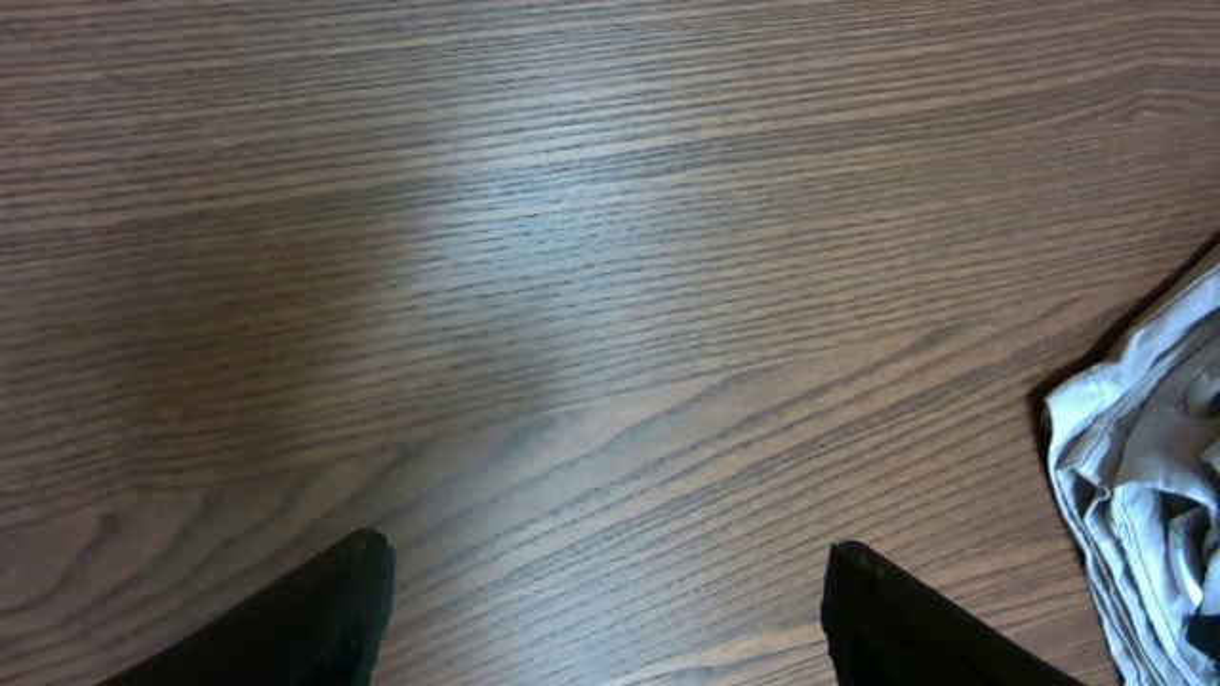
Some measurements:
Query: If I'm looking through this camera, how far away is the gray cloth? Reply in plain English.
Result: I'd say 12.3 inches.
